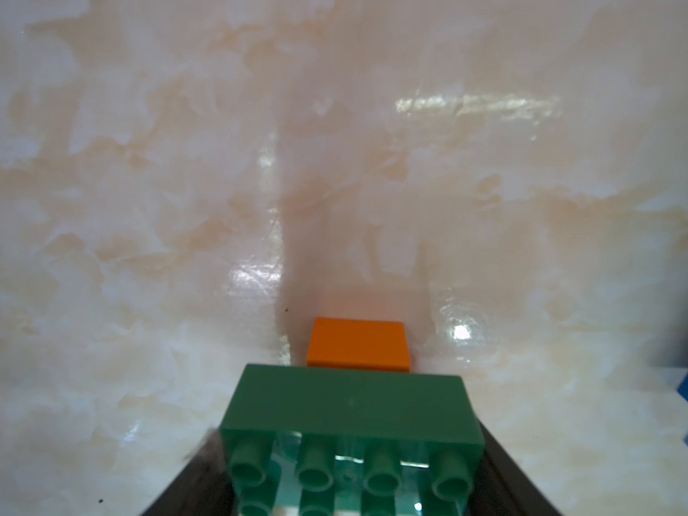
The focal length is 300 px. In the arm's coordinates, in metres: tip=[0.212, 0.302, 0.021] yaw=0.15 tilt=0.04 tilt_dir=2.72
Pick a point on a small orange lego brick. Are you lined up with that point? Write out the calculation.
Small orange lego brick: pixel (365, 345)
Going straight down, the gripper lands at: (345, 428)
Error right in the image ~ 0.006 m
Error up in the image ~ 0.025 m
Image right, in the arm's axes = (cos(yaw), sin(yaw)) = (cos(0.15), sin(0.15)) = (0.989, 0.149)
Image up, in the arm's axes = (-sin(yaw), cos(yaw)) = (-0.149, 0.989)
Move = error right * image right + error up * image up = 0.006 * (0.989, 0.149) + 0.025 * (-0.149, 0.989) = (0.002, 0.026) m
Goal = tip + move = (0.212, 0.302) + (0.002, 0.026) = (0.214, 0.328) m
Length of the move = sqrt(0.002**2 + 0.026**2) = 0.026 m
Lined up (within 0.02 m)? 0.026 >= 0.02, so no
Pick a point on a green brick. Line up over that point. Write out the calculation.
Green brick: pixel (368, 432)
Going straight down, the gripper lands at: (345, 428)
Error right in the image ~ 0.006 m
Error up in the image ~ 0.024 m
Image right, in the arm's axes = (cos(yaw), sin(yaw)) = (cos(0.15), sin(0.15)) = (0.989, 0.149)
Image up, in the arm's axes = (-sin(yaw), cos(yaw)) = (-0.149, 0.989)
Move = error right * image right + error up * image up = 0.006 * (0.989, 0.149) + 0.024 * (-0.149, 0.989) = (0.002, 0.025) m
Goal = tip + move = (0.212, 0.302) + (0.002, 0.025) = (0.214, 0.327) m
Length of the move = sqrt(0.002**2 + 0.025**2) = 0.025 m
Lined up before the move (within 0.02 m)? 0.025 >= 0.02, so no
